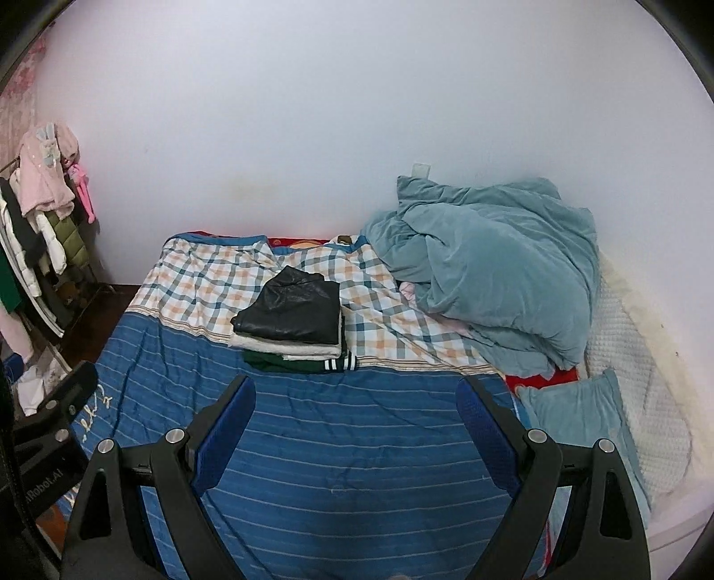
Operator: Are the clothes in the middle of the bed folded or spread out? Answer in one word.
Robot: Folded
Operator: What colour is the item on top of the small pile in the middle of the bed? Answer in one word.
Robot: Black
Operator: Farther one, the crumpled teal duvet located at (491,271) or the spot at (448,322)?
Robot: The spot at (448,322).
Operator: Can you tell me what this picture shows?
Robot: A robot gripper is held over a bed with blue striped and plaid covers, a small stack of clothes in the middle, crumpled teal bedding on the right, and garments hanging on the left.
Operator: Between the teal pillow located at (576,414) and the spot at (328,222), which is at greater depth?
Robot: The spot at (328,222).
